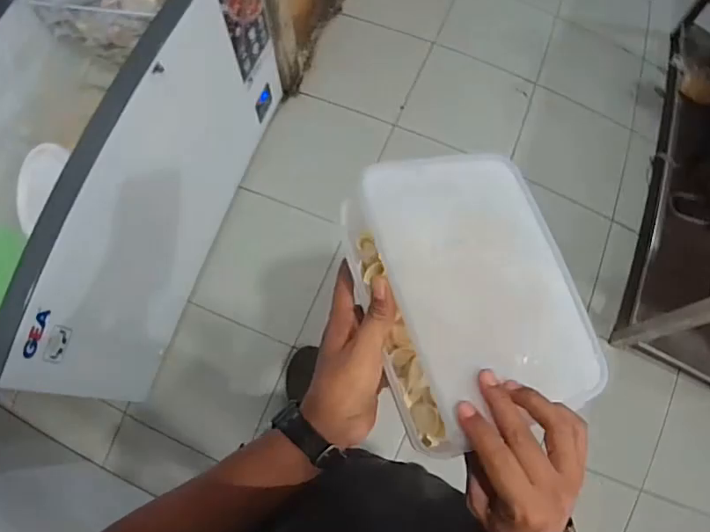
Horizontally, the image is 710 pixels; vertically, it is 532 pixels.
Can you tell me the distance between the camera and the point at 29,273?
804mm

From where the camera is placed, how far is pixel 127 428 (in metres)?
1.412

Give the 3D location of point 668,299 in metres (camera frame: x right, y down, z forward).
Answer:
(0.938, 0.079, 1.426)

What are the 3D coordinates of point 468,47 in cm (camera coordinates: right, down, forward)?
(39.7, -77.3, 176.7)

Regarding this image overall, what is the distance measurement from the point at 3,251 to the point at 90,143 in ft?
1.865

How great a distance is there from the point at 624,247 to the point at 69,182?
4.959ft

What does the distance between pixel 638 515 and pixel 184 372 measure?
55.03 inches

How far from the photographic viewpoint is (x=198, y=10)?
97.3cm

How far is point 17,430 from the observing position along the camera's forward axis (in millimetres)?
1310

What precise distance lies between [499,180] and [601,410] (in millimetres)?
1253

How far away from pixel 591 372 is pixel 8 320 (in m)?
0.881

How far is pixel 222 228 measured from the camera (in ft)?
5.082

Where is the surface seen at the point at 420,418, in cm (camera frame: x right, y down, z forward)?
(5.4, 12.5, 43.1)

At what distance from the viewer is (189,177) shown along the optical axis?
120.8 centimetres

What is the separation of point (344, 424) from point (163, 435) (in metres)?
1.219

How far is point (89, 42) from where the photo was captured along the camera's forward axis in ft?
3.658

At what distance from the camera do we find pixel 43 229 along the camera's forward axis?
81.0 cm

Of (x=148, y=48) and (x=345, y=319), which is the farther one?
(x=148, y=48)

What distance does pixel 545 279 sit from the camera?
0.431 metres
